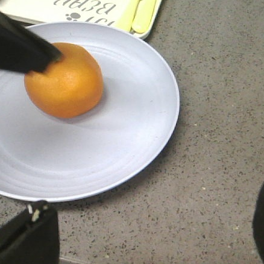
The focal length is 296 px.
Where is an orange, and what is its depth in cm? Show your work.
Position in the image: (66, 84)
Endpoints: (42, 111), (92, 55)
Span in pixels = sqrt((92 - 42)**2 + (111 - 55)**2) = 75 px
True span ~ 7.2 cm
Depth = focal length * true span / span in pixels = 296 * 7.2 / 75 = 28.4 cm
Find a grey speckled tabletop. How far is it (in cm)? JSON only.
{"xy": [246, 121], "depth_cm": 32.5}
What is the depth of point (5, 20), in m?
0.18
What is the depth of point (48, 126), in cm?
30.4
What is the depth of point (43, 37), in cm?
35.0
